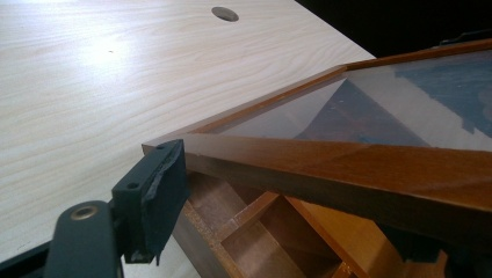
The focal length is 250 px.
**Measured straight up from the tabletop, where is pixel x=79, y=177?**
It's 0.000 m up.

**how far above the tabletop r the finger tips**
The tips are 0.114 m up.

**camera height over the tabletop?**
It's 0.198 m up.

